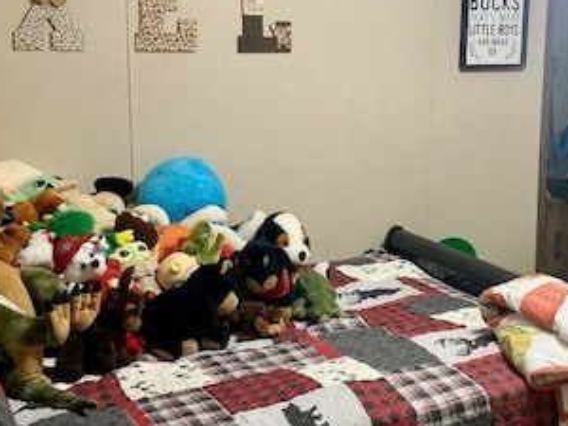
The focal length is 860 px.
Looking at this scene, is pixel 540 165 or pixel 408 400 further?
pixel 540 165

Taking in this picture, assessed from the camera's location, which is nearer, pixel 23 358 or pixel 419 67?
pixel 23 358

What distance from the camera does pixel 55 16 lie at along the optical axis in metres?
2.80

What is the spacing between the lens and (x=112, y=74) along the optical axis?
2.90 meters

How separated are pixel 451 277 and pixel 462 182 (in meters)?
0.72

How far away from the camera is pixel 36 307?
2.16 meters

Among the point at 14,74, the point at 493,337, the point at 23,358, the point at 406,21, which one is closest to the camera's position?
the point at 23,358

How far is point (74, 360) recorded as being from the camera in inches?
84.9

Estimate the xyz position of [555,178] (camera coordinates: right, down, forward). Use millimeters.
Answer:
(1396, -175, 4342)

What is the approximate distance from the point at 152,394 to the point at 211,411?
183mm

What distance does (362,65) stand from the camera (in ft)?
10.7

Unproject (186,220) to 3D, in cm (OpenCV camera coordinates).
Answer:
(-31, 2, 280)

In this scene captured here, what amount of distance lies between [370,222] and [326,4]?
86cm

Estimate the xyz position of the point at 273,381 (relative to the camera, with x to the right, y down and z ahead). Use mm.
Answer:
(-24, 409, 2116)

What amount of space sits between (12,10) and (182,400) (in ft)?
4.71

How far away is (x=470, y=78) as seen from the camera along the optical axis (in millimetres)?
3479

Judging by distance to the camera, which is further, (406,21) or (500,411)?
(406,21)

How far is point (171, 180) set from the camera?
288 centimetres

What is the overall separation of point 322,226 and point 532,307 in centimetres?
121

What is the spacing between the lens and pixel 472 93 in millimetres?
3492

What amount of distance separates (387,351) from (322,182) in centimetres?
111

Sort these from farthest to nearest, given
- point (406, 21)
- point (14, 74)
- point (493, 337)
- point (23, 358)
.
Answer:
point (406, 21) > point (14, 74) > point (493, 337) > point (23, 358)

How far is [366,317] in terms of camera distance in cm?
261
